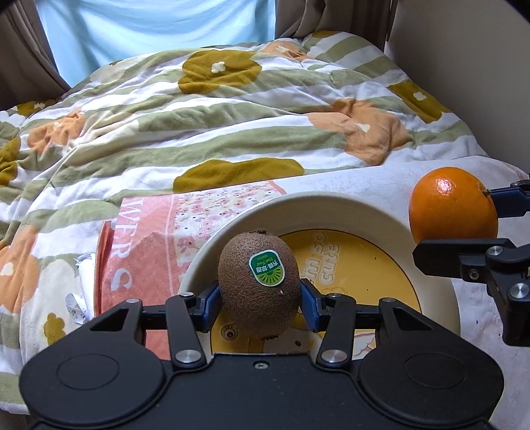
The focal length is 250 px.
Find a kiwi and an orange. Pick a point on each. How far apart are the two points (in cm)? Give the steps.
Kiwi: pixel (262, 303), depth ≈ 12.5 cm
Orange: pixel (450, 205), depth ≈ 9.2 cm
Offset in the image plane ≈ 10.3 cm
Depth offset = 12.5 - 9.2 = 3.3 cm
Distance = sqrt(offset in the image plane^2 + depth offset^2) = sqrt(10.3^2 + 3.3^2) = 10.8 cm
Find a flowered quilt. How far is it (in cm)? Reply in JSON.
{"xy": [183, 120], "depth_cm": 55.6}
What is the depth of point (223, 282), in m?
0.13
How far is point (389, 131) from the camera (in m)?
0.55
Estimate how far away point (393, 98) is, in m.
0.61
